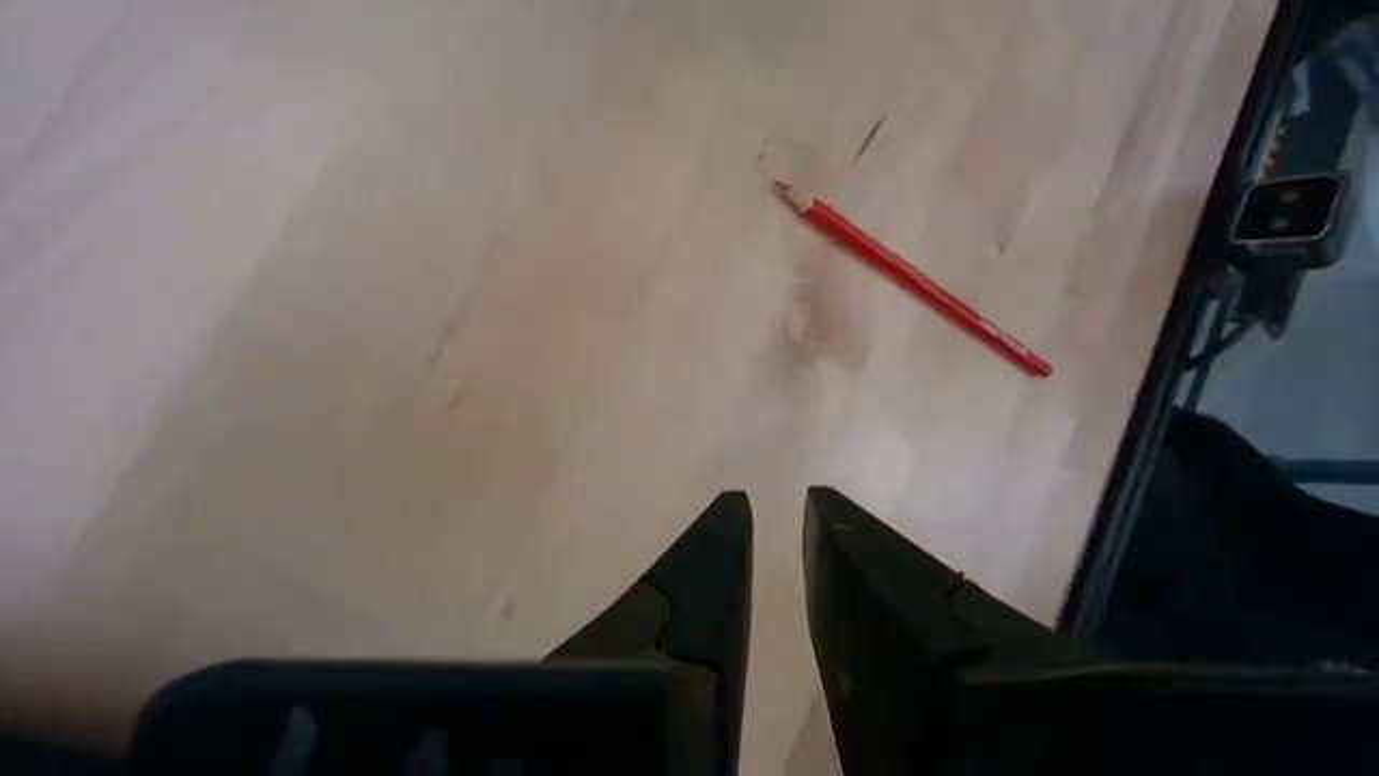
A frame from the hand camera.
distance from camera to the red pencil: 26.3 centimetres.
